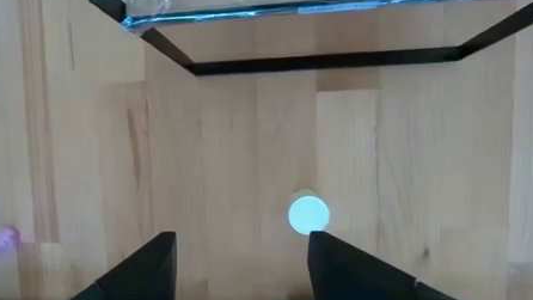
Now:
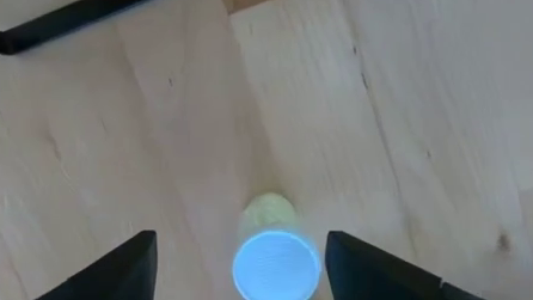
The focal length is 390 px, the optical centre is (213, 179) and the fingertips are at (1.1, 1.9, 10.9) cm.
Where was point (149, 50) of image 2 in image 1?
[269, 97]
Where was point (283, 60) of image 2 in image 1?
[337, 123]
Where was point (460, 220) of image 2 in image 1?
[406, 235]
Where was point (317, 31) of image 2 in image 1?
[359, 114]
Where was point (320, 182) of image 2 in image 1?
[337, 191]
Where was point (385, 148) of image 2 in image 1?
[377, 185]
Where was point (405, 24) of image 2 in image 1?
[405, 124]
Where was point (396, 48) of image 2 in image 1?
[397, 134]
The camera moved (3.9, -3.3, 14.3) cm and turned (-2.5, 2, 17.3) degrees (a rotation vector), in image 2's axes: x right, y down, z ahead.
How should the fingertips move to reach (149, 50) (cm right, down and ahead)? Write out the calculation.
Match in image 1: (269, 97)
Lens distortion: small
With the camera's turn undone = (269, 97) rotated by (2.5, -2, -17.3) degrees = (226, 69)
Parallax in x = 226 - 149 = 77 px
Pixels from centre = 226 - 213 = 13 px
Depth = (focal length · move right - pixels from centre · move ahead) / parallax = (390 · 3.9 - 13 · 14.3) / 77 = (1521 - 185.9) / 77 = 1335.1 / 77 = 17.3 cm
Right of the camera = (x - centre x) · depth / focal length = (149 - 213) · 17.3 / 390 = -2.8 cm
Down from the camera = (y - centre y) · depth / focal length = (50 - 179) · 17.3 / 390 = -5.7 cm
From the fingertips = (right, down, depth) - fingertips = (-2.8, -5.7, 17.3) - (1.1, 1.9, 10.9) = (-3.9, -7.6, 6.4) cm
Between the fingers? no
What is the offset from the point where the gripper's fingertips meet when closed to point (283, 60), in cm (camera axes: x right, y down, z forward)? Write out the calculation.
Match in image 1: (337, 123)
Lens distortion: small, but the shift is too small to rely on once the turn is undone
Depth ≈ 16.3 cm
Right of the camera = (x - centre x) · depth / focal length = (283 - 213) · 16.3 / 390 = 2.9 cm
Down from the camera = (y - centre y) · depth / focal length = (60 - 179) · 16.3 / 390 = -5.0 cm
From the fingertips = (right, down, depth) - fingertips = (2.9, -5.0, 16.3) - (1.1, 1.9, 10.9) = (1.8, -6.9, 5.4) cm
Between the fingers? no
